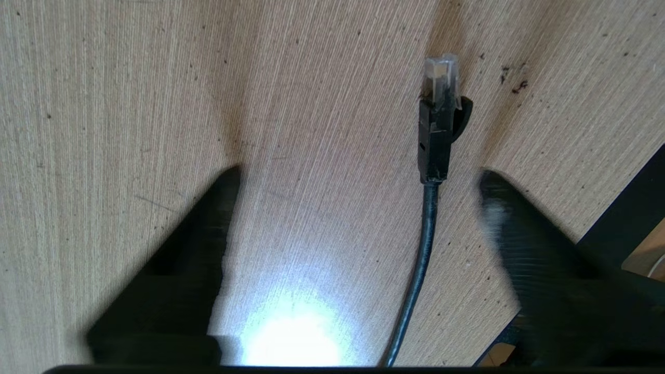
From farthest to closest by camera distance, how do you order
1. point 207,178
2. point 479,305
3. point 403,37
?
point 479,305 → point 207,178 → point 403,37

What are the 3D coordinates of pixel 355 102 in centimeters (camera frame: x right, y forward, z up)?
(0.8, 11.7, 3.1)

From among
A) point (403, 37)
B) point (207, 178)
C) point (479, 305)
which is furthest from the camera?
point (479, 305)

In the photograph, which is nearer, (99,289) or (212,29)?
(212,29)

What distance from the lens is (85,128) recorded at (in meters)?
0.12

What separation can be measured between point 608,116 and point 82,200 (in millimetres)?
206

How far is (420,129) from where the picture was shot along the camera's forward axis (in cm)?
11.9

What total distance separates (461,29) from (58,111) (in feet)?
0.46

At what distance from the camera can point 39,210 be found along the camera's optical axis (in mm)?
143

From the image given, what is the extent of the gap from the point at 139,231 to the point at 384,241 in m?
0.11

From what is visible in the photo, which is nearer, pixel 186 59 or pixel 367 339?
pixel 186 59

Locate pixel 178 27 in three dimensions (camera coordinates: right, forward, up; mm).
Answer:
(-49, 107, 52)

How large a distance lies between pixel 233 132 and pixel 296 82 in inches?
1.19

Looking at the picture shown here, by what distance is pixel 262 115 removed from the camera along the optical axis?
0.12 meters

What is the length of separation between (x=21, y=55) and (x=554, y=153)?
18.9 centimetres

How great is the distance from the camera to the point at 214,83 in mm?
116

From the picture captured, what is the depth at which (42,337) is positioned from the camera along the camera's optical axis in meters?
0.19

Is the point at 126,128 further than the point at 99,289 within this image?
No

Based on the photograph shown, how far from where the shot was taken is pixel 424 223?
135mm

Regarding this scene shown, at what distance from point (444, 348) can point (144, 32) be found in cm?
19.8

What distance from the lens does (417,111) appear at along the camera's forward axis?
0.390 ft

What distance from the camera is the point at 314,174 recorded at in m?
0.13

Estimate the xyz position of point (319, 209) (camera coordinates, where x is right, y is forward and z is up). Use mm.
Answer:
(-6, 140, -7)
